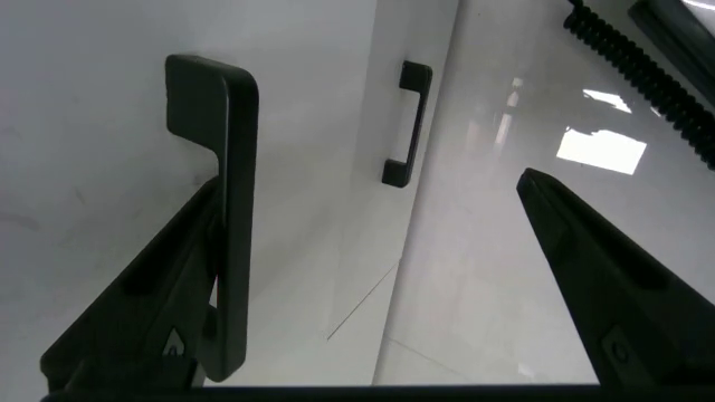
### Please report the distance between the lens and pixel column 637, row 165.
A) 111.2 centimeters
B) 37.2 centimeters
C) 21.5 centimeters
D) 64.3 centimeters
B

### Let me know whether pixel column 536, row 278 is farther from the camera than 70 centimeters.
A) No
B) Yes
A

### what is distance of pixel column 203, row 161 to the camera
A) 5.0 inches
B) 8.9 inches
A

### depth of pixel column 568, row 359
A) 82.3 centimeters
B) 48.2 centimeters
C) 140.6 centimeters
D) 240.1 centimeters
B

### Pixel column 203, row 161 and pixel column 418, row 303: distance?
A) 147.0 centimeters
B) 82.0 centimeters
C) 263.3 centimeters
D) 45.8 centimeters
D

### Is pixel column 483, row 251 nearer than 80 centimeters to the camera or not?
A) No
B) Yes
B

